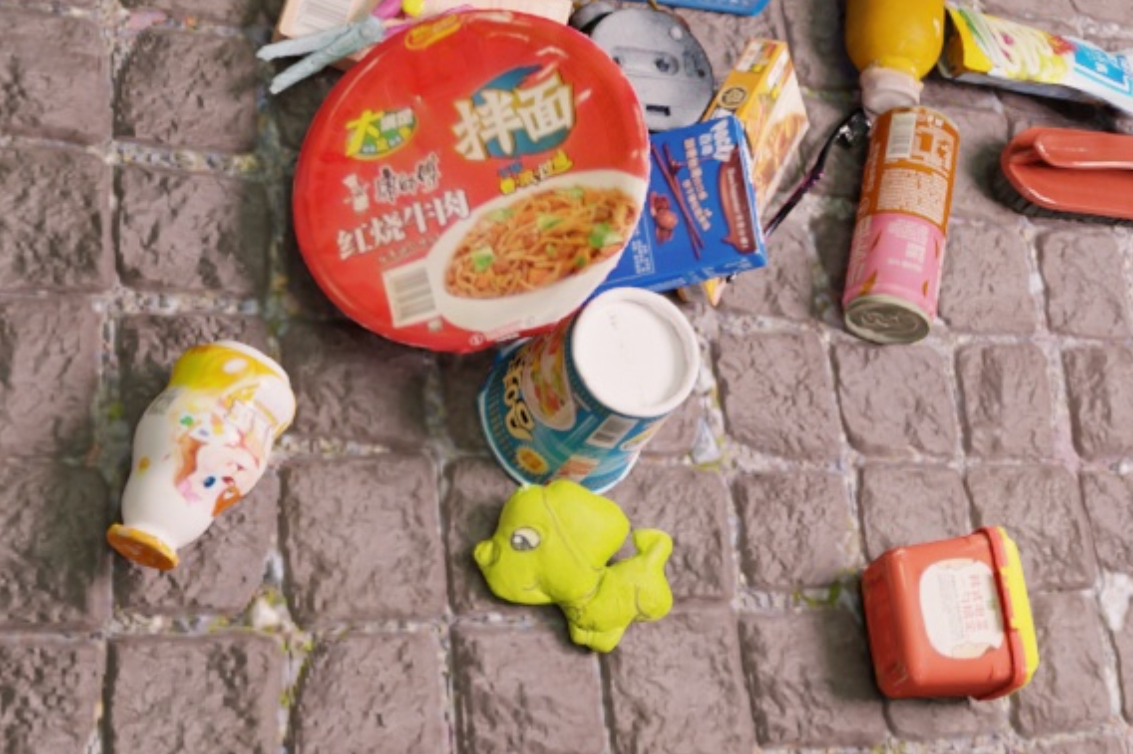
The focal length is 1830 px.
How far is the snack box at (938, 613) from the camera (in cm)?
103.3
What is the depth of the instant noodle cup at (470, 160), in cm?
97.9
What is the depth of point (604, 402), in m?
0.922
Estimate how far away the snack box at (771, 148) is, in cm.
109.4
